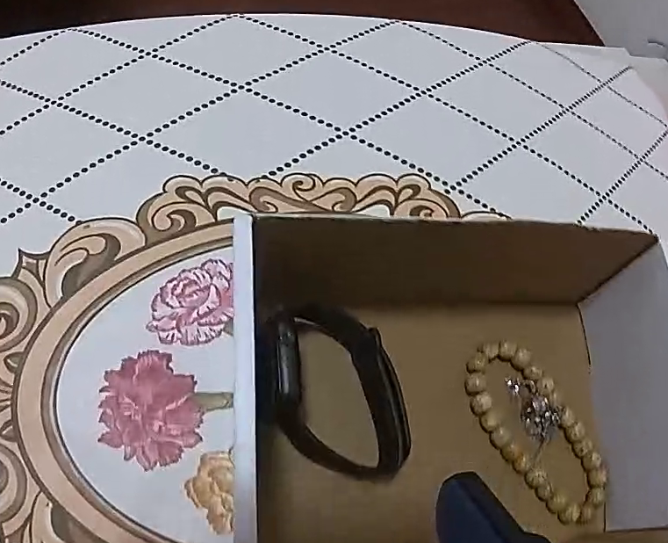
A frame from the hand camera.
Q: I wonder if the table seen at (295, 98) is further away from the camera than the open cardboard box seen at (637, 371). Yes or no?
A: yes
Q: How far is the spot at pixel (403, 462) from me, looking through this camera (cm)?
A: approx. 20.6 cm
Q: Let me know the depth of the spot at pixel (603, 374). I need it in cm.
A: approx. 23.6 cm
Q: Find the depth of the spot at pixel (385, 486). I need it in cm.
A: approx. 20.6 cm
Q: Distance between the table seen at (295, 98) and the open cardboard box seen at (637, 371) please
I need it in cm.
A: approx. 21.9 cm
Q: Estimate the camera's range to the spot at pixel (134, 3). I need it in cm.
A: approx. 94.5 cm
Q: Could you estimate how much farther the spot at pixel (109, 103) is from the camera than the spot at pixel (415, 410) (cm)?
A: approx. 4.6 cm
